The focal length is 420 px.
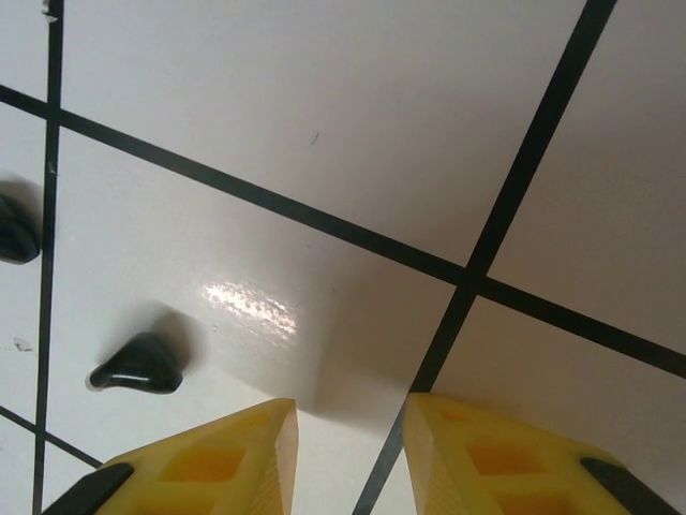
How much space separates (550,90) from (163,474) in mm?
84

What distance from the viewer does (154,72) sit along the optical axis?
0.086m

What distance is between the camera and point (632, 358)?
2.95 inches

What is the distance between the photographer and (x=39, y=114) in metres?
0.097

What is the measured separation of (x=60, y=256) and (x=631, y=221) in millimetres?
127

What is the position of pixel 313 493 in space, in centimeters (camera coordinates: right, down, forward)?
(-0.7, 5.9, 10.7)

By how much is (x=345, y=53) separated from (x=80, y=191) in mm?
71

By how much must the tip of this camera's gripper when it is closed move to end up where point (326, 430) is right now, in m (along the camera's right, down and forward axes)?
(-0.006, 0.005, 0.007)

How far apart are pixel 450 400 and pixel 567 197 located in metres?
0.044

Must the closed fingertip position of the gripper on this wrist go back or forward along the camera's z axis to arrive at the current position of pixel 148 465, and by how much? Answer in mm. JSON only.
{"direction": "back", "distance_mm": 29}

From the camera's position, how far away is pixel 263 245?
0.296 feet

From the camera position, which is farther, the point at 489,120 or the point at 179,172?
the point at 179,172

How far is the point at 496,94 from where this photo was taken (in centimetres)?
6.9

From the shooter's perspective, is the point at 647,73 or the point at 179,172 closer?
the point at 647,73

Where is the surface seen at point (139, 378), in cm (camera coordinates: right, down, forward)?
(-4.8, 2.7, 9.9)

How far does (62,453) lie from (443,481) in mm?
129

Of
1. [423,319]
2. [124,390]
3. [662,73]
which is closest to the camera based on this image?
[662,73]

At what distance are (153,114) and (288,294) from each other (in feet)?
0.156

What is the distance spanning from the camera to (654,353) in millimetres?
74

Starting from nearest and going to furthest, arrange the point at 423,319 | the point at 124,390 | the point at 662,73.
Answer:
1. the point at 662,73
2. the point at 423,319
3. the point at 124,390

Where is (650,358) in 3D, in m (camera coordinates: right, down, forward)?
(0.054, 0.017, 0.074)

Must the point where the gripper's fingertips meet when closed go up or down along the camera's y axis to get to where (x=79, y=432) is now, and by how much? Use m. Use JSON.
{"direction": "down", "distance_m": 0.018}

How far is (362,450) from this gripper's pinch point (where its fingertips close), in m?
0.011

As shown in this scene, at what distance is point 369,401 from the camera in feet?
0.308

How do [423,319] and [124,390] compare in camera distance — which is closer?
[423,319]

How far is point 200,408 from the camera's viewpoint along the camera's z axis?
0.110 m

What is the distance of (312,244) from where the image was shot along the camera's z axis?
87 mm
